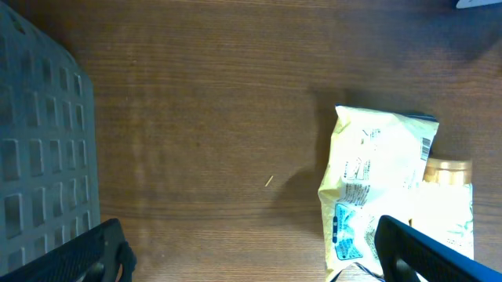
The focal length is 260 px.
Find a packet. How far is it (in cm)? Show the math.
Location: (380, 139)
Opposite edges: (356, 262), (387, 112)
Size in pixels = √((387 − 356)² + (262 − 112)²) = 153 px
True size ≈ 16.9 cm
Depth = focal length × true size / size in pixels = 260 × 16.9 / 153 = 28.7 cm
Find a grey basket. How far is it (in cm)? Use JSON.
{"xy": [49, 202], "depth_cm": 21.6}
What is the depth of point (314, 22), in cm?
32.2
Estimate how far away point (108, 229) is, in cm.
8.5
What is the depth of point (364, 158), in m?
0.296
